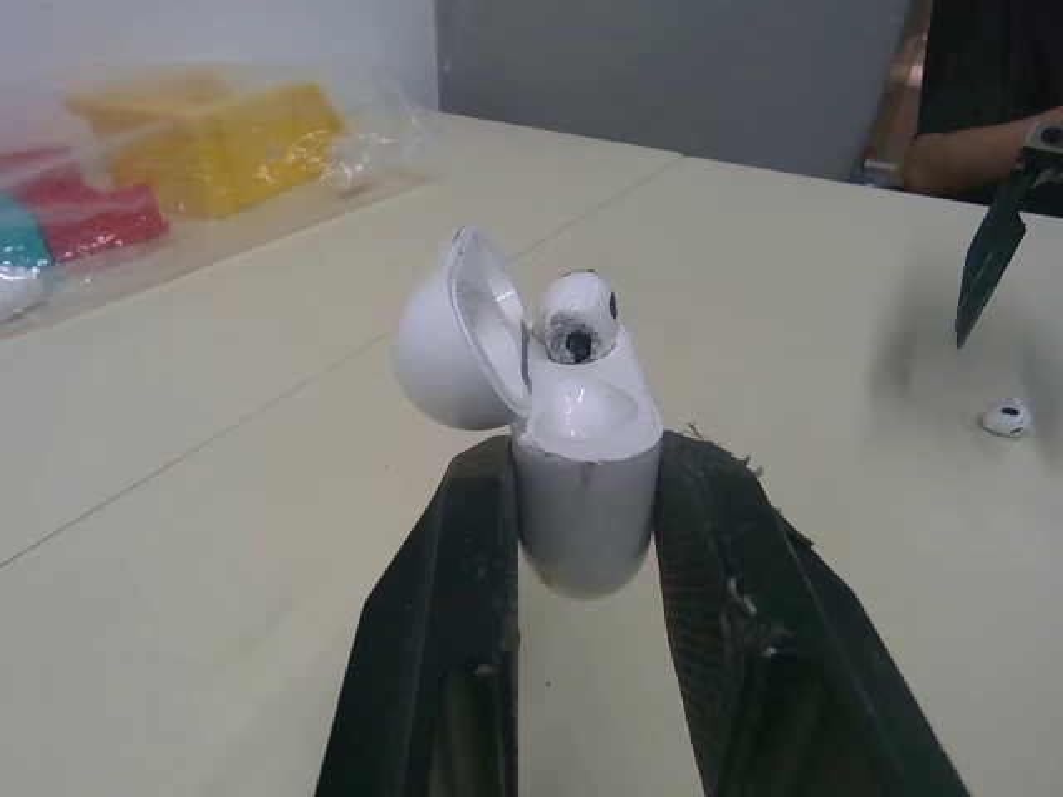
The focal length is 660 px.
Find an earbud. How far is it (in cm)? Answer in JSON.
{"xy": [577, 324], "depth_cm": 8.9}
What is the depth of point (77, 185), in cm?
40.4
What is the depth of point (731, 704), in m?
0.06
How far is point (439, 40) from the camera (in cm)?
84.1
